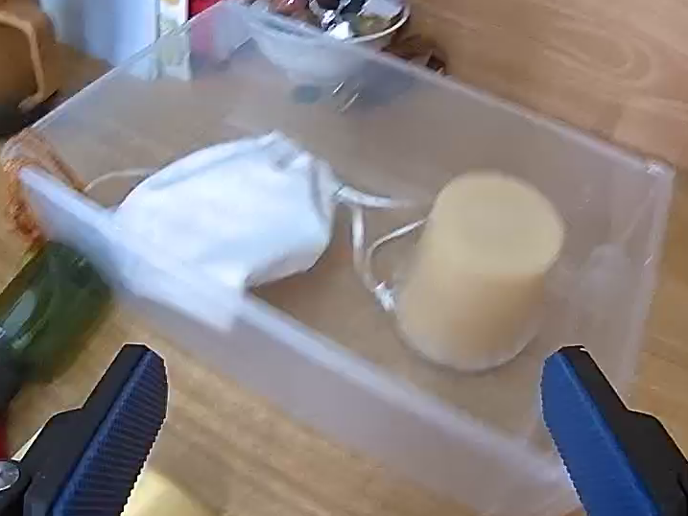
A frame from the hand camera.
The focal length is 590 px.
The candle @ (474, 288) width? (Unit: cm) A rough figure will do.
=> 5cm
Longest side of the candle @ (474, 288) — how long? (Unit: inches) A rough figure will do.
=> 3in
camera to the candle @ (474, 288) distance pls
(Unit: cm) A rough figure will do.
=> 22cm
